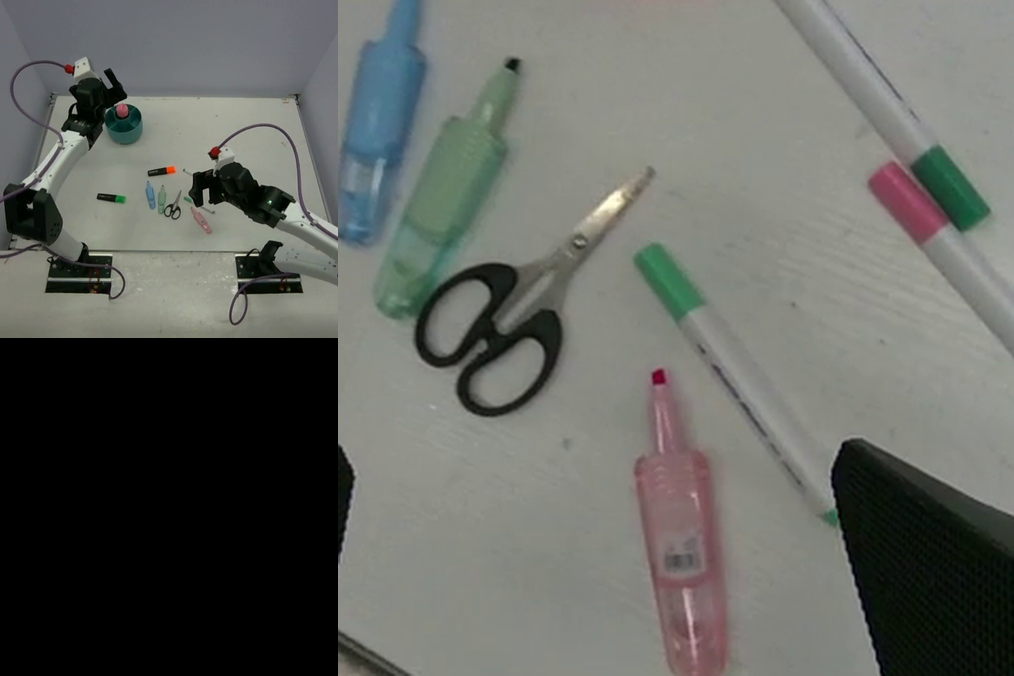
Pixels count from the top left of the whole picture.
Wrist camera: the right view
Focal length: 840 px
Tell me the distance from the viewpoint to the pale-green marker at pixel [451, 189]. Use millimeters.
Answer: 329 mm.
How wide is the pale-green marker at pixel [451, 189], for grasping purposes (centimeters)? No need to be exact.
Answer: 3 cm.
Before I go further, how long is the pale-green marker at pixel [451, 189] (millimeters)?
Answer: 113 mm.
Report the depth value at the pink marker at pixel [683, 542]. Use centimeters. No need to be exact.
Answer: 30 cm.
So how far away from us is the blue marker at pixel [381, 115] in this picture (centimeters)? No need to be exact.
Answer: 34 cm.
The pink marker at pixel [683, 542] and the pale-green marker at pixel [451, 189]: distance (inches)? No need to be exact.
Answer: 6 in.
